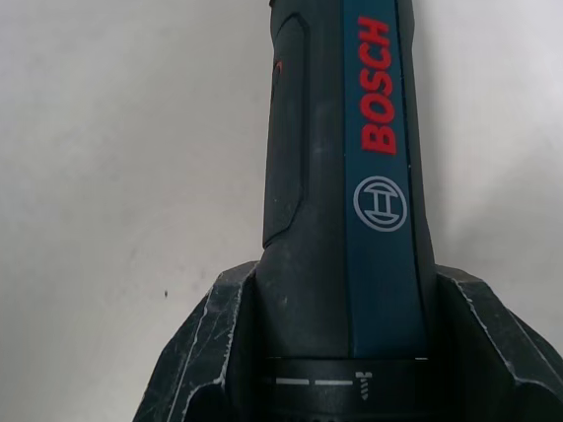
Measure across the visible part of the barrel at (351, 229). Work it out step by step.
True span ~ 3.5 cm
Endpoints: (264, 231), (428, 229)
Span in the image = sqrt((428 - 264)**2 + (231 - 229)**2) = 164 px
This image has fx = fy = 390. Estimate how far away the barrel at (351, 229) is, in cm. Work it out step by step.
Distance = focal length * true span / span in the image = 390 * 3.5 / 164 = 8.3 cm
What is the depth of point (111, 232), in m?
0.116
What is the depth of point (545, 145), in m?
0.112
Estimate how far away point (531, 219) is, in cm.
10.7
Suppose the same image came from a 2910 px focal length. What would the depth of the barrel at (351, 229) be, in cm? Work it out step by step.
Distance = focal length * true span / span in the image = 2910 * 3.5 / 164 = 62.1 cm
